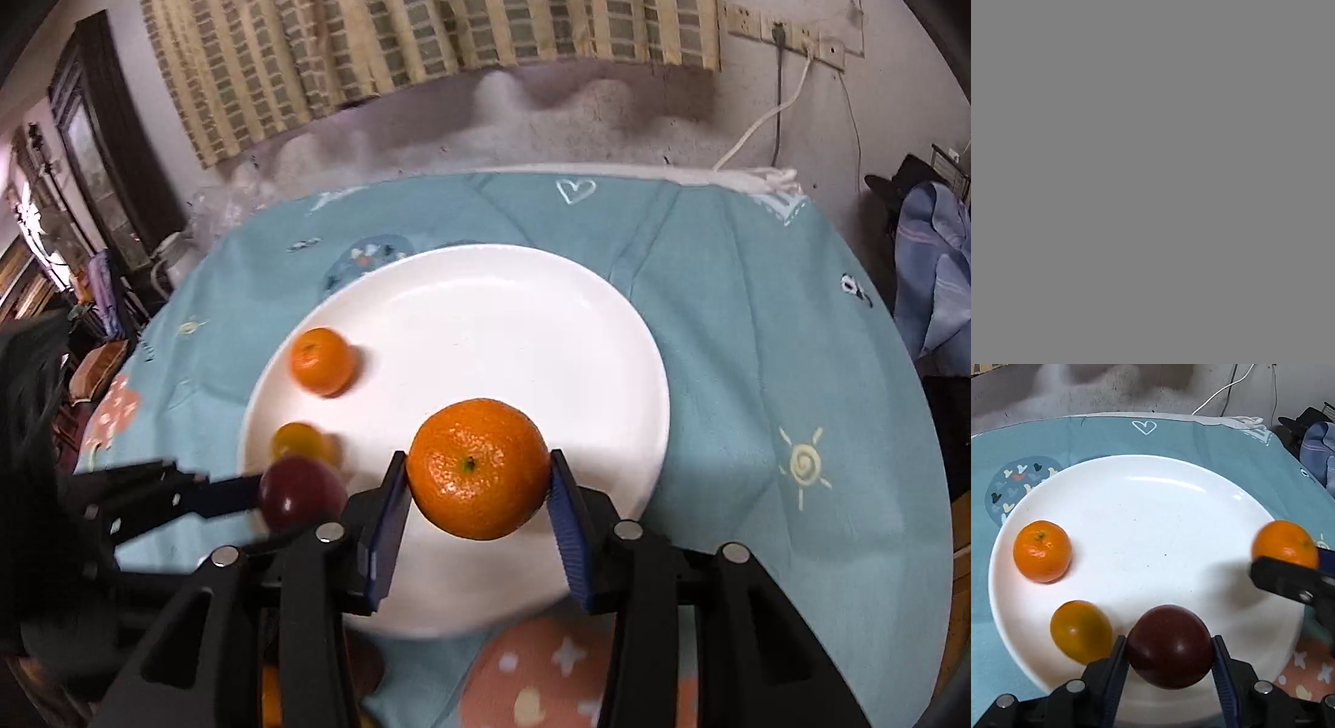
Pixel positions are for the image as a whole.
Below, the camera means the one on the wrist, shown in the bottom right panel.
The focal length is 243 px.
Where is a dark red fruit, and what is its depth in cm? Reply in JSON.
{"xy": [1169, 646], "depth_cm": 10.0}
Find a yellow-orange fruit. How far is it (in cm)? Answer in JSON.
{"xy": [1081, 629], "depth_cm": 12.7}
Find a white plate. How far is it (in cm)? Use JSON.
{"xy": [1248, 507], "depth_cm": 23.6}
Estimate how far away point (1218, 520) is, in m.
0.240
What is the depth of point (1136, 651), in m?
0.104
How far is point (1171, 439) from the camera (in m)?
0.330
